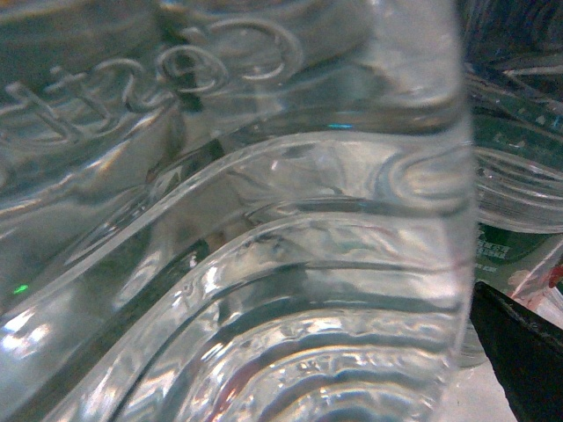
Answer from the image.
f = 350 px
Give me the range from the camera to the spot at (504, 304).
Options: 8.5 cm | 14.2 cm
8.5 cm

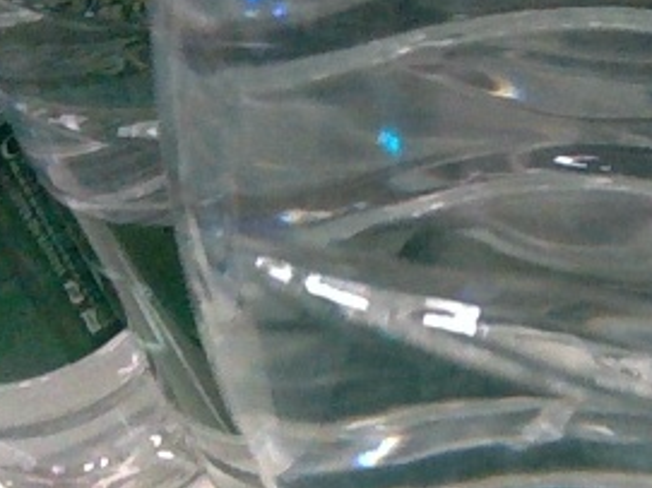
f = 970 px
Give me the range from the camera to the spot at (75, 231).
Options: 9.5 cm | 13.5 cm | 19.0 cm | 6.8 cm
19.0 cm

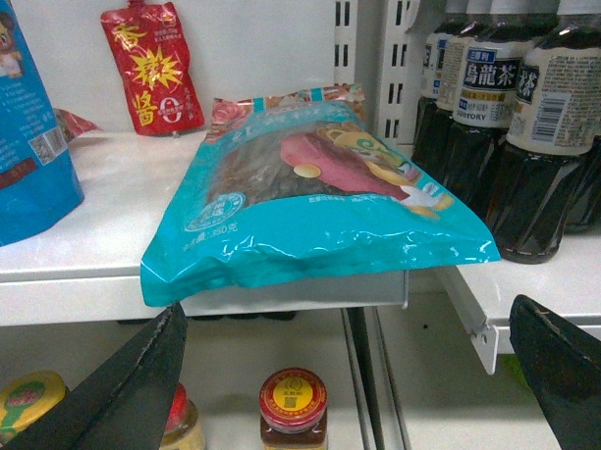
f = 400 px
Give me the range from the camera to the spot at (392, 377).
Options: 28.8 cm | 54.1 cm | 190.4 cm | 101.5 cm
54.1 cm

